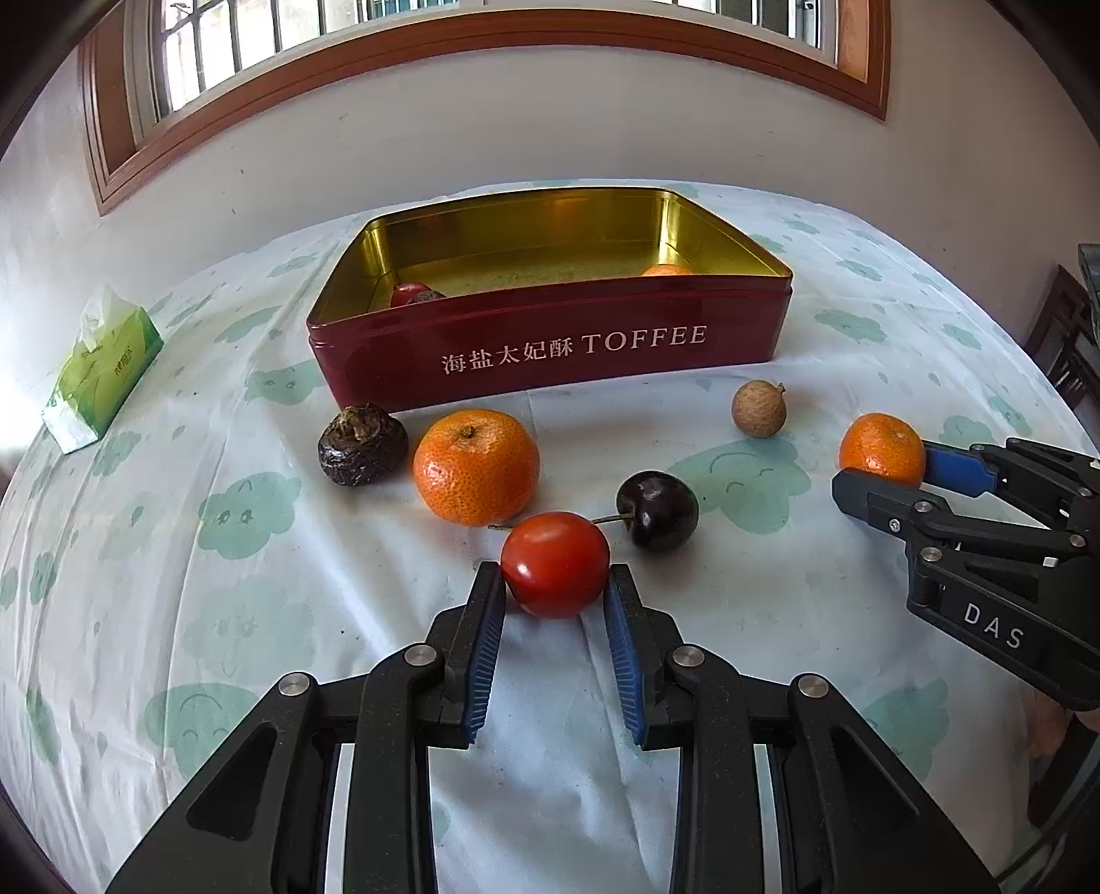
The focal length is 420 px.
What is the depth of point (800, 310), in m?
0.246
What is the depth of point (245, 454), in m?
0.173
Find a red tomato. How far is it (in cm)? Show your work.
Pixel: (555, 557)
Edges: (501, 565), (608, 565)
Apparent size = 608 - 501 = 107 px
Actual size: about 2.9 cm
Depth = focal length * actual size / apparent size = 420 * 2.9 / 107 = 11.4 cm
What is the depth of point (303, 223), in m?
0.522
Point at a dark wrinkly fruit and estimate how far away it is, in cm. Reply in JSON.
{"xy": [364, 442], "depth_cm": 14.8}
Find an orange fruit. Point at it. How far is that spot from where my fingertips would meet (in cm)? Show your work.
Where the fingertips would meet: pixel (552, 576), depth: about 13.1 cm
Orange fruit: pixel (475, 463), depth: about 12.8 cm
Forward = object depth - fingertip depth = 12.8 - 13.1 = -0.3 cm
Right of the fingertips: about -2.4 cm
Down from the fingertips: about -3.5 cm
Distance = sqrt(forward^2 + right^2 + down^2) = sqrt((-0.3)^2 + (-2.4)^2 + (-3.5)^2) = 4.3 cm
